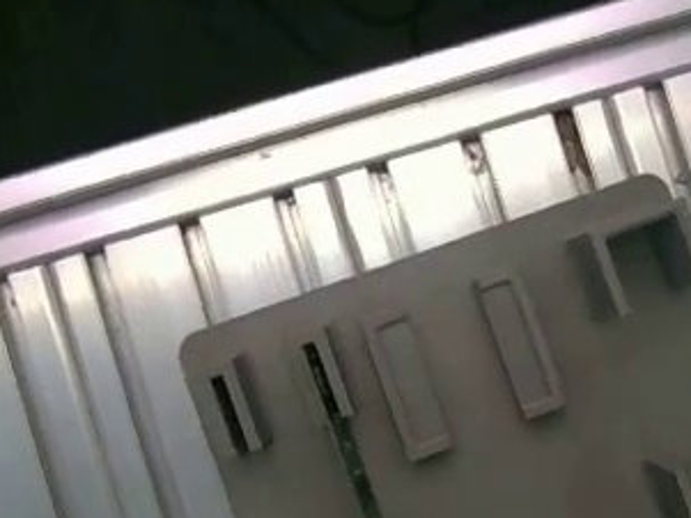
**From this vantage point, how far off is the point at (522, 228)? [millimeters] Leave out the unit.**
360

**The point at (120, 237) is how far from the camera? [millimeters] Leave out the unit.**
379

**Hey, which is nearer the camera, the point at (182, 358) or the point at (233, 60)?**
point at (182, 358)

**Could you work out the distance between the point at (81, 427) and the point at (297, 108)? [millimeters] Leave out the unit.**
156

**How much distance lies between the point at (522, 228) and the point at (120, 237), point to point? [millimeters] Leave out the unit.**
163

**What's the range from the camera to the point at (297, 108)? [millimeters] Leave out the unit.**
375

